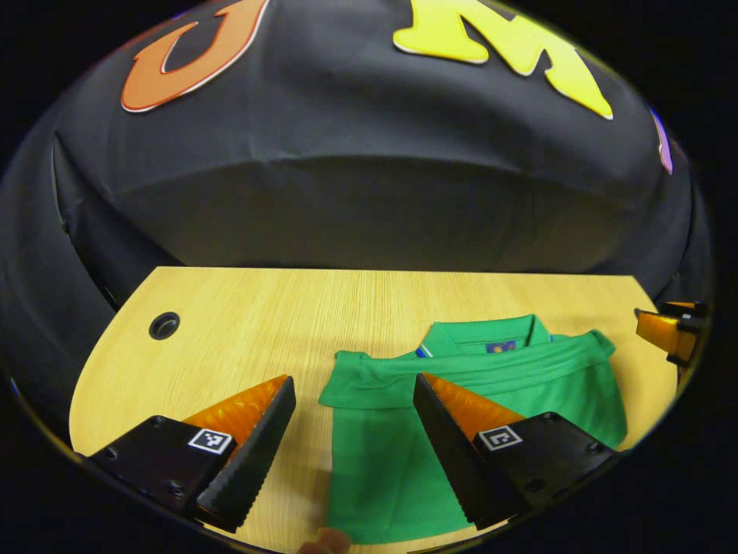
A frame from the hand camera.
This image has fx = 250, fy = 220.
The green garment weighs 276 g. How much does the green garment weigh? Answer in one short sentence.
The green garment weighs 276 g.

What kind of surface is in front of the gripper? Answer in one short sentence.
It is a pale wooden tabletop with a dark backdrop behind it.

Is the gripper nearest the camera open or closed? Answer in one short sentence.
The gripper is open.

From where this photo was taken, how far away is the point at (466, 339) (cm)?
24.9 cm.

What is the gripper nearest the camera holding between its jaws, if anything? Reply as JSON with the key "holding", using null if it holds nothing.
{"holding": null}

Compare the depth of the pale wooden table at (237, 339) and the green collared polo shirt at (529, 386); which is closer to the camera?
The green collared polo shirt.

